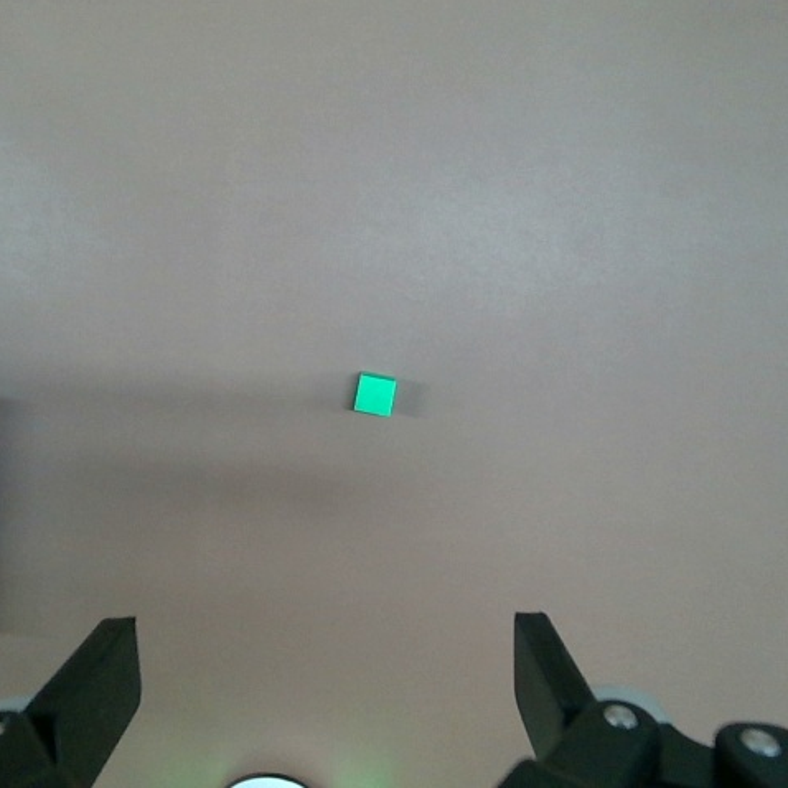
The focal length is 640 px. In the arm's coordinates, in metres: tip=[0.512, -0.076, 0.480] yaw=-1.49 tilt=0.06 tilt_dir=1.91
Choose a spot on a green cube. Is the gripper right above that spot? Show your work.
Green cube: pixel (375, 396)
Where the gripper would land: (381, 396)
Error right in the picture ≈ -0.006 m
Error up in the picture ≈ -0.001 m
Picture right, in the arm's axes = (cos(yaw), sin(yaw)) = (cos(-1.49), sin(-1.49)) = (0.081, -0.997)
Picture up, in the arm's axes = (-sin(yaw), cos(yaw)) = (0.997, 0.081)
Move = error right * picture right + error up * picture up = -0.006 * (0.081, -0.997) + (-0.001) * (0.997, 0.081) = (-0.001, 0.006) m
New position = tip + move = (0.512, -0.076) + (-0.001, 0.006) = (0.511, -0.070) m
Distance to move = sqrt((-0.001)^2 + 0.006^2) = 0.006 m
Lined up (within 0.02 m)? 0.006 < 0.02, so yes
